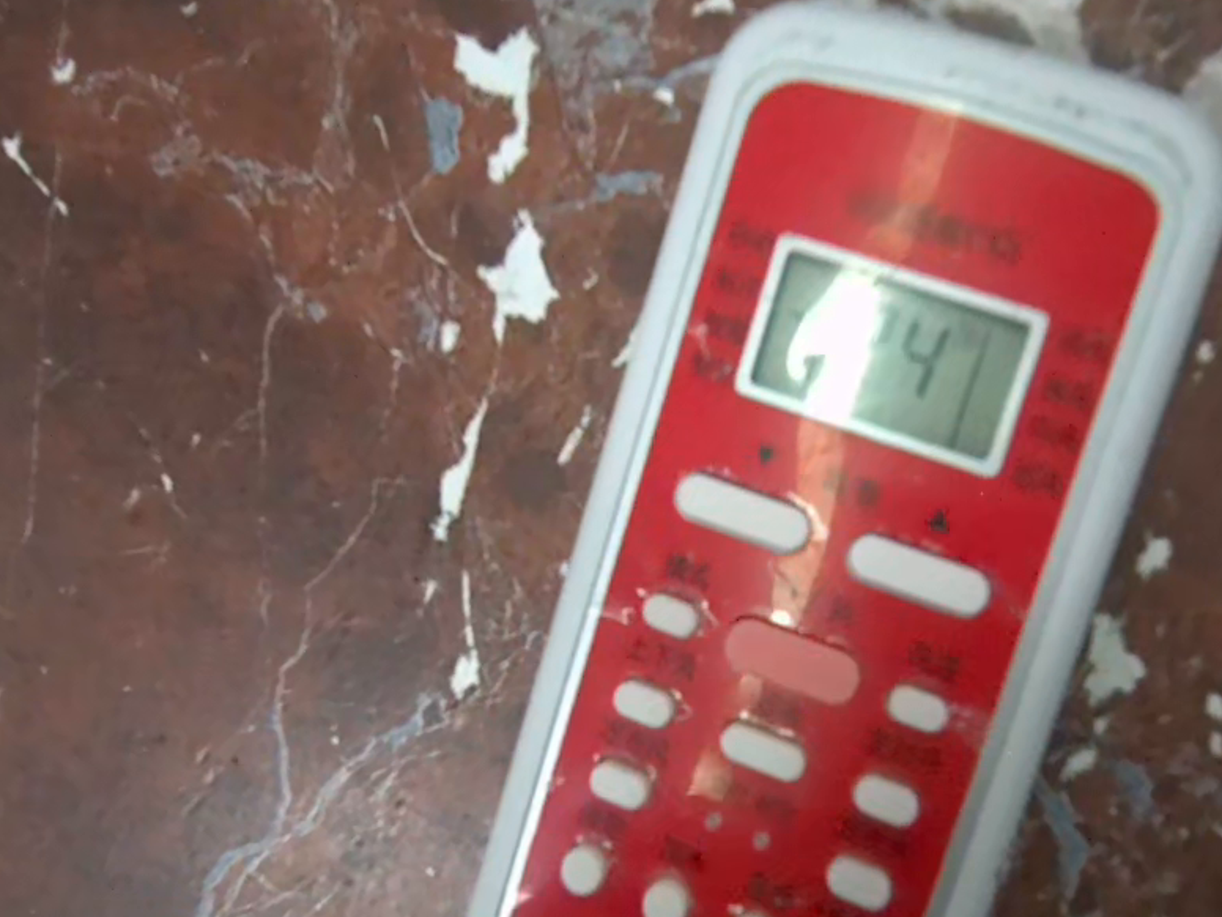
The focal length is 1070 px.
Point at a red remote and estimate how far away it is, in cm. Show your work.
Pixel: (808, 698)
Endpoints: (559, 607), (1040, 753)
Apparent size = sqrt((1040 - 559)^2 + (753 - 607)^2) = 503 px
Actual size ≈ 5.2 cm
Depth = focal length * actual size / apparent size = 1070 * 5.2 / 503 = 11.1 cm
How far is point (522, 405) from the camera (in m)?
0.134
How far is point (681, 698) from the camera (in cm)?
11.2
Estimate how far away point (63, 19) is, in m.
0.145
